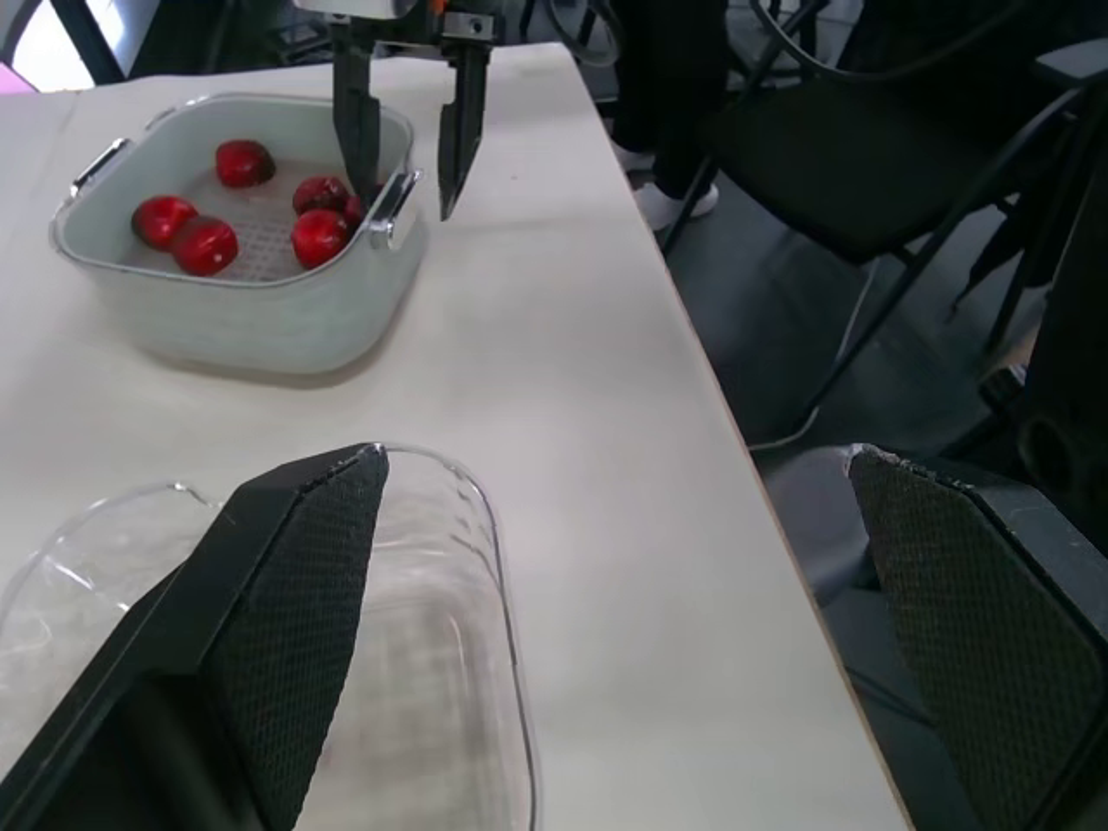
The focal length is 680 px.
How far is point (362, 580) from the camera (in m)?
0.091
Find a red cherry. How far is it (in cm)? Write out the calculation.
Position in the image: (160, 217)
Opposite edges: (143, 241), (177, 198)
Size in pixels = √((177 − 143)² + (241 − 198)²) = 55 px
True size ≈ 2.8 cm
Distance = focal length × true size / size in pixels = 680 × 2.8 / 55 = 34.6 cm
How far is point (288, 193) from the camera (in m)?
0.399
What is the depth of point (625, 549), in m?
0.292
